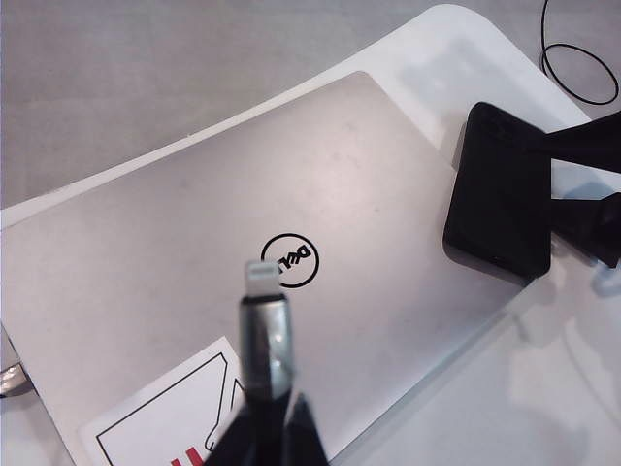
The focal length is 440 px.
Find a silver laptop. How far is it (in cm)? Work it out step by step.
Location: (121, 279)
Edges: (42, 399), (445, 218)
Span in pixels = sqrt((445 - 42)^2 + (399 - 218)^2) = 442 px
Physical span: about 28.7 cm
Distance = focal length * physical span / span in pixels = 440 * 28.7 / 442 = 28.6 cm
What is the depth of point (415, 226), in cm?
33.4
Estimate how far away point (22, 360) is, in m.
0.246
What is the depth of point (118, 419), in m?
0.243
